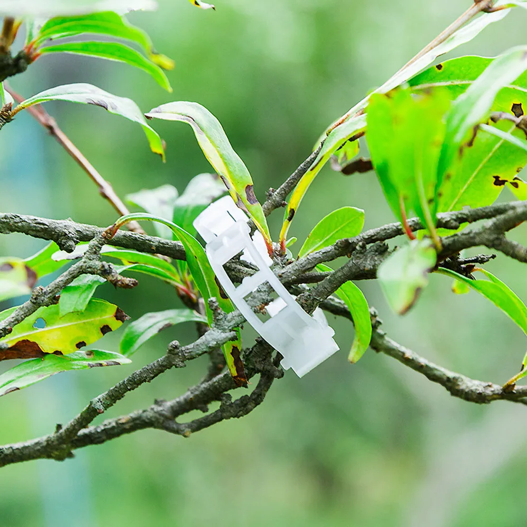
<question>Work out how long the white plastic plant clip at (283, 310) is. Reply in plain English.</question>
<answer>The estimate for the length of the white plastic plant clip at (283, 310) is 0.031 m.</answer>
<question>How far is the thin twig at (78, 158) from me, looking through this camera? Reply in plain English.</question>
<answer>From the lens, the thin twig at (78, 158) is about 0.185 m away.</answer>
